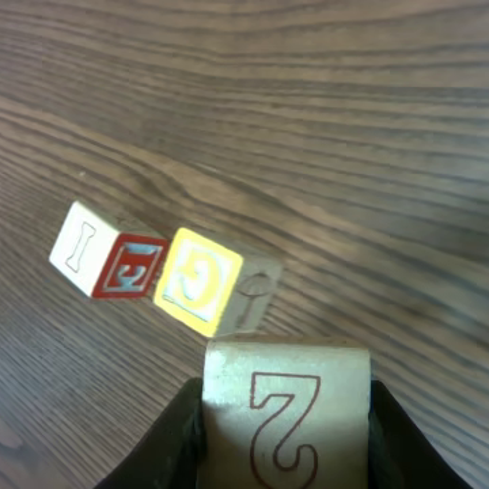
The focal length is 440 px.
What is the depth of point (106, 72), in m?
0.226
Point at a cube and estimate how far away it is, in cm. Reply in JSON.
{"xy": [219, 279], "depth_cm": 14.6}
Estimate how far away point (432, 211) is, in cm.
14.9
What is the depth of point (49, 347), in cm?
22.3
